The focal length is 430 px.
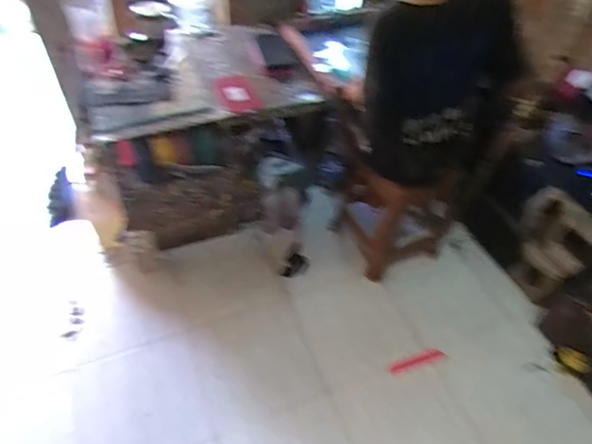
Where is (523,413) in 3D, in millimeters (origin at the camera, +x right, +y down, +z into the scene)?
(887, 749, 1675)

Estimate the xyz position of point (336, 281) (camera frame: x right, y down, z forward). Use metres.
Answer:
(0.165, 0.241, 1.751)

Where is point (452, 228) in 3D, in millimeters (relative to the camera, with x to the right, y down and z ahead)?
(692, 27, 1896)

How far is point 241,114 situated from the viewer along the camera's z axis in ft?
5.011

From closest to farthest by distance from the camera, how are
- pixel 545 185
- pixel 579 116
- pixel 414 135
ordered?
pixel 414 135 → pixel 579 116 → pixel 545 185

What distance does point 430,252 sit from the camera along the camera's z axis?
185.4 cm

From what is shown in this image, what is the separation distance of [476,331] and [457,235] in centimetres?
41.3

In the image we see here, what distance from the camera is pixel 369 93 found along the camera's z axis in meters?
1.351

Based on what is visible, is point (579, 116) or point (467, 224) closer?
point (579, 116)

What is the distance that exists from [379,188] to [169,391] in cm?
103.0

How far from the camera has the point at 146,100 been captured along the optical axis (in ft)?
5.113

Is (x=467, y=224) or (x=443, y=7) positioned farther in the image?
(x=467, y=224)

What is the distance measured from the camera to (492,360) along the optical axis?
1.736m

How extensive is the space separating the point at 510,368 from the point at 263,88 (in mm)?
1465

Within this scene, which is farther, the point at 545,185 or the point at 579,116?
the point at 545,185

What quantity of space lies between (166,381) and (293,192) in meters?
0.941

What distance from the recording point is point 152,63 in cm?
153.3

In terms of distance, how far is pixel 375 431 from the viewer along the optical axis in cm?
152.7

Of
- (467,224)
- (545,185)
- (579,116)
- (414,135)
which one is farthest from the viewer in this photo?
(467,224)

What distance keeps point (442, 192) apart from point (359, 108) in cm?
57.9

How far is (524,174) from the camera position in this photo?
1714 millimetres

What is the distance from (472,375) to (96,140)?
1665 mm

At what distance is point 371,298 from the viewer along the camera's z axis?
5.854 feet
